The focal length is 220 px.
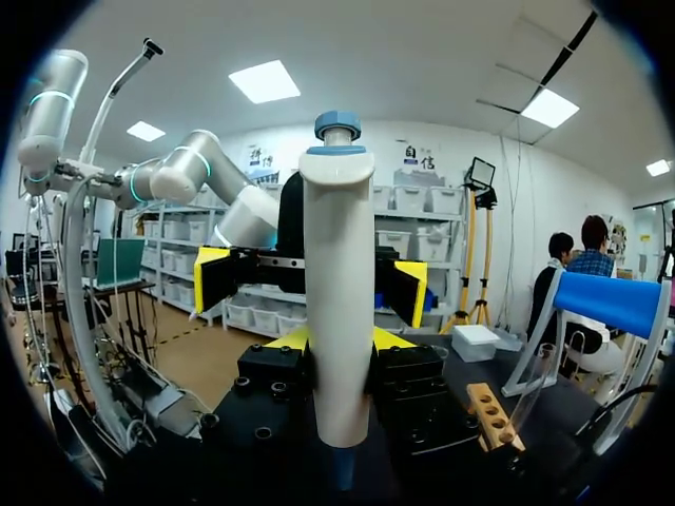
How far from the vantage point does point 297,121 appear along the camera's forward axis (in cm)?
258.0

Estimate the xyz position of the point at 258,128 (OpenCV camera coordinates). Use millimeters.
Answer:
(-1193, -1709, 2713)

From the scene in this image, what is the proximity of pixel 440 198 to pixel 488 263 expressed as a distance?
77.9cm

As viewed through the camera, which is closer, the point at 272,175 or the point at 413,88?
the point at 413,88

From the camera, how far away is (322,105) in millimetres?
2219

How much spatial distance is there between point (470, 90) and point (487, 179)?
970 millimetres

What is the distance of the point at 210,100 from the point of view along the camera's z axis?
189.6cm

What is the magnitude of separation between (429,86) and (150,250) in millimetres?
4403

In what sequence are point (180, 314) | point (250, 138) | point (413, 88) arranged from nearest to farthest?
point (413, 88), point (180, 314), point (250, 138)

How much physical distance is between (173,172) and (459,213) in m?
1.992

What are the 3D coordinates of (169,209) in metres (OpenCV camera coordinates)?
(-2.415, -0.530, 2.394)

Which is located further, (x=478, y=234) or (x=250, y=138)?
(x=250, y=138)

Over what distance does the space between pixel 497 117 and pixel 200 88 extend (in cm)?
337.3

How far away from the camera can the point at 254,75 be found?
1543mm

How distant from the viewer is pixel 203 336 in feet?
6.060

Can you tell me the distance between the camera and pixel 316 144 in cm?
254.6

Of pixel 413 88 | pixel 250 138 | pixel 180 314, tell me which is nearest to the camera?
pixel 413 88

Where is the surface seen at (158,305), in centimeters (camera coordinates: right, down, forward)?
(-269.4, 85.4, 236.4)

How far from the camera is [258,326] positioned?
2.052m

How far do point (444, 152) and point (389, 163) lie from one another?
2.294 feet

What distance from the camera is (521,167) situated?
206.7cm

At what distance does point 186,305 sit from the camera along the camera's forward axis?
7.634 feet

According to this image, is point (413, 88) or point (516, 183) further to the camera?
point (516, 183)
